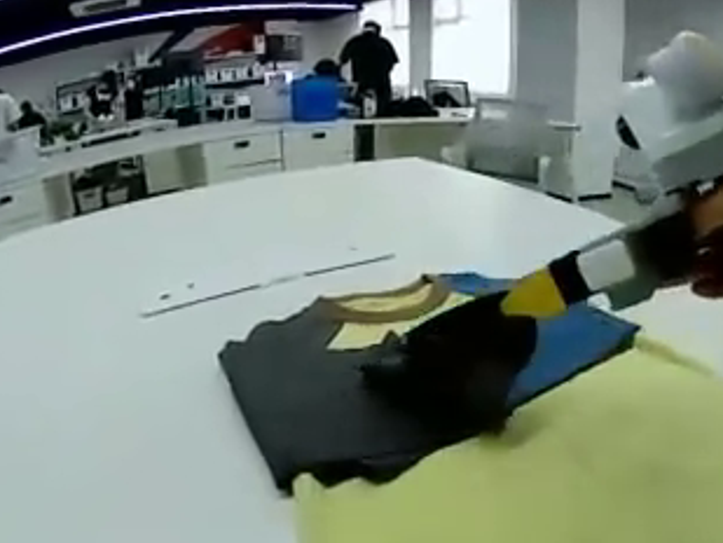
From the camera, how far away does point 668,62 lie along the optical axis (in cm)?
20.1

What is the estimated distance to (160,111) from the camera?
5.28 m

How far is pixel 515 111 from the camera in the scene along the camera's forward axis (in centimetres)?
288.0

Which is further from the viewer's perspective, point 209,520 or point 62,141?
point 62,141

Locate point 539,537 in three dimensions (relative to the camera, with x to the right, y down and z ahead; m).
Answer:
(0.091, 0.129, 0.210)

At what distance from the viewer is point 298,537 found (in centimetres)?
22.0

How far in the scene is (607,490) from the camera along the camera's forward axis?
0.772 feet

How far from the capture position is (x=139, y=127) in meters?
4.54

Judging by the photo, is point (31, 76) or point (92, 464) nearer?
point (92, 464)

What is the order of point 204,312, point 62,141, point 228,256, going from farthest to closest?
point 62,141 > point 228,256 > point 204,312

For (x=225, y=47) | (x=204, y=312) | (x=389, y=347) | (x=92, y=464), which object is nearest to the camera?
(x=92, y=464)

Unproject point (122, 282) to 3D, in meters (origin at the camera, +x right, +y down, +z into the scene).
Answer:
(-0.286, 0.003, 0.548)

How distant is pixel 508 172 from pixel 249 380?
8.970 ft

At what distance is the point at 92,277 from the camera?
0.57 m

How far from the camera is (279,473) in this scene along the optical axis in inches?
9.97

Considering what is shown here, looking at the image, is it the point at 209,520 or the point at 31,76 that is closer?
the point at 209,520

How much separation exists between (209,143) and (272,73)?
330.6 centimetres

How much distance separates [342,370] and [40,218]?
2106 millimetres

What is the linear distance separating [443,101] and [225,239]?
402.0 centimetres

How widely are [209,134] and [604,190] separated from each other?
3.73m

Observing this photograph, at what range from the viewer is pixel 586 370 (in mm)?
347

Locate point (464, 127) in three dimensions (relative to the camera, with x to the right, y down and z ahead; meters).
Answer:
(0.662, -0.966, 3.124)

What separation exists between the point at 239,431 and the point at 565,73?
4586 millimetres
